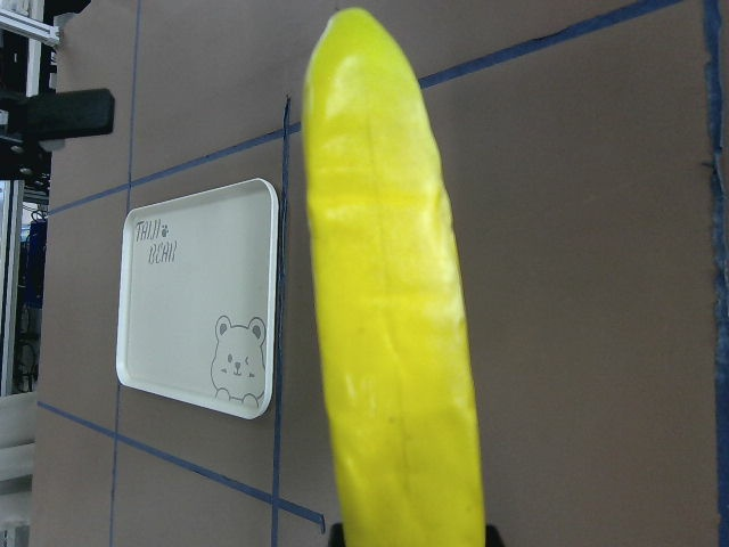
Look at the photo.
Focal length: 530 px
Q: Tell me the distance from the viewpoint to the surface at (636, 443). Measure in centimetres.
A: ~32.5 centimetres.
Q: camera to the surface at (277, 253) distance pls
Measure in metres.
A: ~0.578 metres.
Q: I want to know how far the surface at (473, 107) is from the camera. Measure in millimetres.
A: ~421 millimetres.
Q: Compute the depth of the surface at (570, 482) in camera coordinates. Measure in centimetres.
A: ~35.1 centimetres.
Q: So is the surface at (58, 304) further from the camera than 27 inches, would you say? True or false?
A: True.
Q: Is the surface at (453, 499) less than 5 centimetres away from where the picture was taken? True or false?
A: False.
